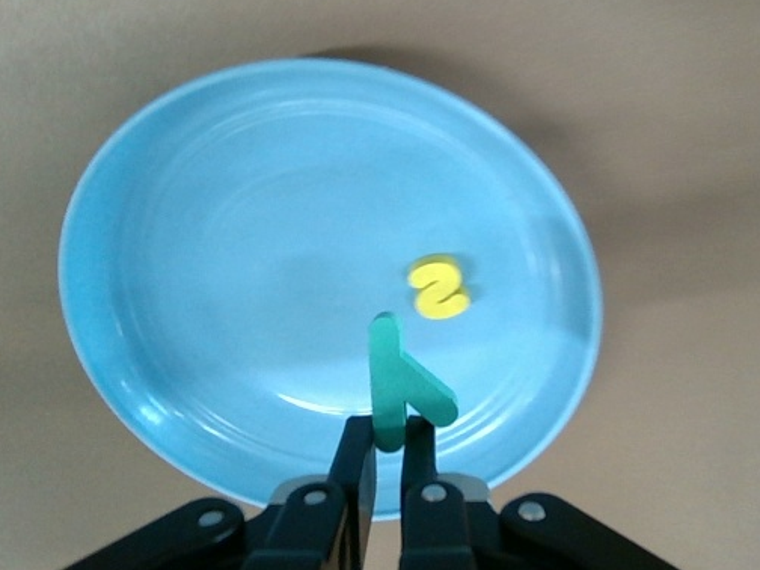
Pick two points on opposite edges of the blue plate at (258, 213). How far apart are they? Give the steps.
Real size ≈ 19.2 cm
Edge pixels: (62, 300), (593, 255)
Apparent size = √((593 - 62)² + (300 - 255)²) = 533 px
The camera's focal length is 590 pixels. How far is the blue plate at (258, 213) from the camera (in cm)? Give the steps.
Depth = focal length × real size / apparent size = 590 × 19.2 / 533 = 21.3 cm
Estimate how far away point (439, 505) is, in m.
0.113
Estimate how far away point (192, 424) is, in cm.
25.2
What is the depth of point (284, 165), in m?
0.210
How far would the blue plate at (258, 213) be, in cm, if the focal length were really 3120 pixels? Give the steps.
Depth = focal length × real size / apparent size = 3120 × 19.2 / 533 = 112.4 cm
